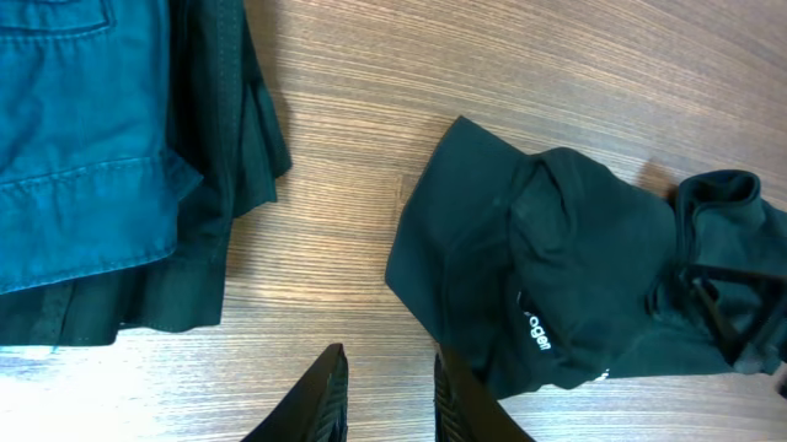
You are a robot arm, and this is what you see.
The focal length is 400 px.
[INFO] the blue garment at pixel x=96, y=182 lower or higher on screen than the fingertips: higher
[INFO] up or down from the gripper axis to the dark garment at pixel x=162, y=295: down
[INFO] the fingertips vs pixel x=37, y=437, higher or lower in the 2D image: higher
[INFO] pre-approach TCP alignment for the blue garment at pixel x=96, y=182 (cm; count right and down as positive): (-11.1, -2.0)
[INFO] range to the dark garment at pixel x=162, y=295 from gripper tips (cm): 15.4
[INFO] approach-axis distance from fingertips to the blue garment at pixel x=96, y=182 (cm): 6.9
